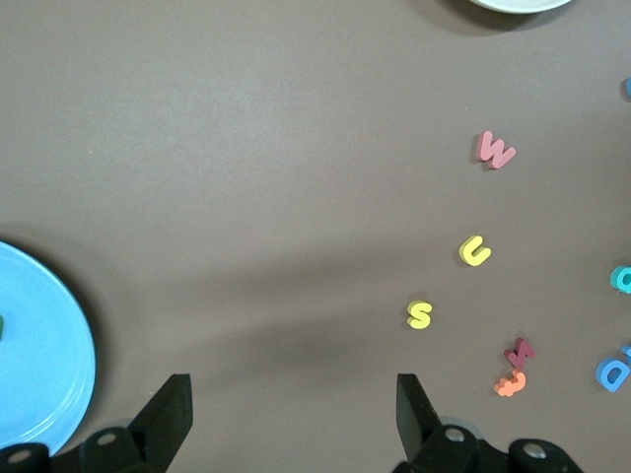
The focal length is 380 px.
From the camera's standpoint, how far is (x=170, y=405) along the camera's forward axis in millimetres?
130

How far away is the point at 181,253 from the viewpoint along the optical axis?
0.309 meters

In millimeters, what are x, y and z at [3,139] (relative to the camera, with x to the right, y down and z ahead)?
(-231, -75, 278)

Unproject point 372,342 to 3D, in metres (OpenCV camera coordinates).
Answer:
(0.048, 0.092, 0.345)

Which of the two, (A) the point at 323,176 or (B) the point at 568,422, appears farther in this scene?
(B) the point at 568,422

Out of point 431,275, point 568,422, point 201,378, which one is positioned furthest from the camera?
point 568,422

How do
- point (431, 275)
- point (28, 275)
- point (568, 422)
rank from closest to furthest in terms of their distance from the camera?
point (28, 275)
point (431, 275)
point (568, 422)

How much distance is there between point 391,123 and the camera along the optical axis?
323 mm

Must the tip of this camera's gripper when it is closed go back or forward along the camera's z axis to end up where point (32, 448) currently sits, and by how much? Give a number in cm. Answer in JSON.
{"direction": "back", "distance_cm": 6.3}

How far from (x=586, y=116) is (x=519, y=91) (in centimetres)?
7.3

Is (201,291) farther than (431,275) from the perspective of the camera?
No

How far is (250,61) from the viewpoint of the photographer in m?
0.299

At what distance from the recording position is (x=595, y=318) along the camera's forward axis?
38.1 cm

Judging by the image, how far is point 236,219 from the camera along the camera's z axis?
0.313 m

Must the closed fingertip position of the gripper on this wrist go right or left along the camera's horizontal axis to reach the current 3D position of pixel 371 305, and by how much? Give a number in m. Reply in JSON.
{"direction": "right", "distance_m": 0.057}

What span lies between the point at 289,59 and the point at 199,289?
0.655ft

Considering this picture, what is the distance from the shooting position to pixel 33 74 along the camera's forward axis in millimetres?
276

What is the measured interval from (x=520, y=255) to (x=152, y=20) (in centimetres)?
37.0

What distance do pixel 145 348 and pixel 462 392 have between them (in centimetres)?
29.3

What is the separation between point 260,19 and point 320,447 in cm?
37.2

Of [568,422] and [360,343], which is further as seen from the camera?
[568,422]

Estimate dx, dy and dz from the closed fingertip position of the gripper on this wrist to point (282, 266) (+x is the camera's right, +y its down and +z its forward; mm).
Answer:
(-20, -40, 159)

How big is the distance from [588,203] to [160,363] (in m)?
0.416

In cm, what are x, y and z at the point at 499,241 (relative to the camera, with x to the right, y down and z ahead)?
(16.8, 0.1, 35.3)

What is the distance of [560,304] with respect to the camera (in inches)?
14.64

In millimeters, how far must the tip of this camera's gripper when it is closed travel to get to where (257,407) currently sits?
196

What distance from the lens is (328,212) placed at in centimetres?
32.4
